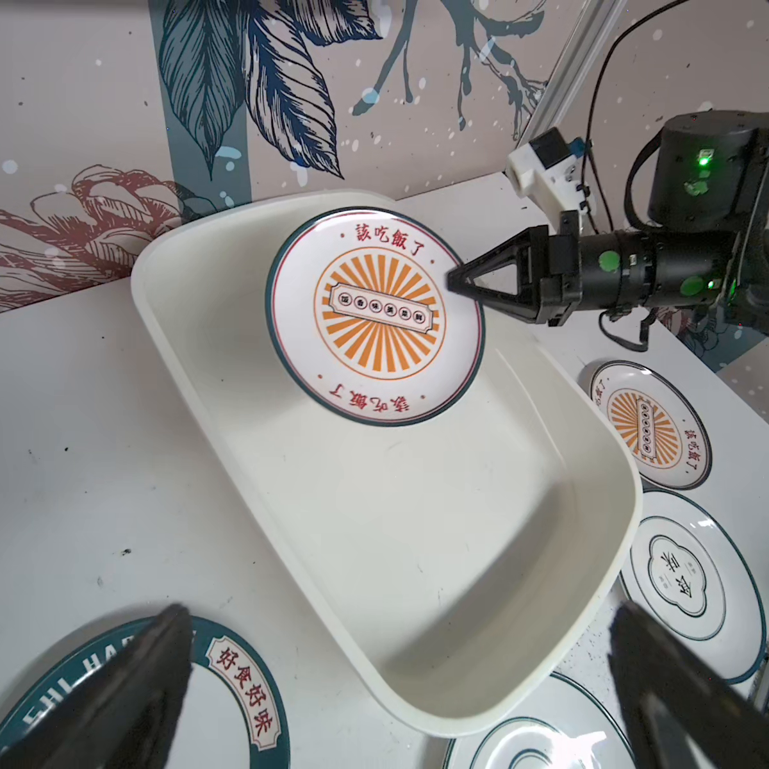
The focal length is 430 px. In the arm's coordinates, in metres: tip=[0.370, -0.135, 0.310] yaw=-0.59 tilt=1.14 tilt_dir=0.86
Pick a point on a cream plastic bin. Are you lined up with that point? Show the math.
Cream plastic bin: pixel (421, 532)
Spot straight below the gripper: (290, 701)
Offset right in the image ≈ 0.105 m
Offset up in the image ≈ 0.124 m
Image right, in the arm's axes = (cos(yaw), sin(yaw)) = (cos(-0.59), sin(-0.59)) = (0.831, -0.556)
Image up, in the arm's axes = (-sin(yaw), cos(yaw)) = (0.556, 0.831)
Move = offset right × image right + offset up × image up = 0.105 × (0.831, -0.556) + 0.124 × (0.556, 0.831) = (0.156, 0.045) m
Target = tip + move = (0.370, -0.135) + (0.156, 0.045) = (0.526, -0.090) m
Length of the move = √(0.156² + 0.045²) = 0.162 m
Lined up (within 0.02 m)? 0.162 ≥ 0.02, so no
